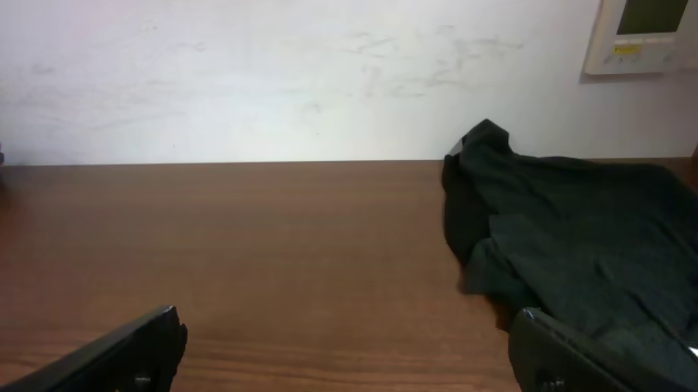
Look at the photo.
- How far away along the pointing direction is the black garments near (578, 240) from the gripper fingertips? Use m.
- 0.24 m
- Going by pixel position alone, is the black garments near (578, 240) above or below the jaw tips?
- above
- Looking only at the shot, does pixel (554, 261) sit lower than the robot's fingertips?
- no
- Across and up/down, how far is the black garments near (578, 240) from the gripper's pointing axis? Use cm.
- right by 24 cm, down by 12 cm
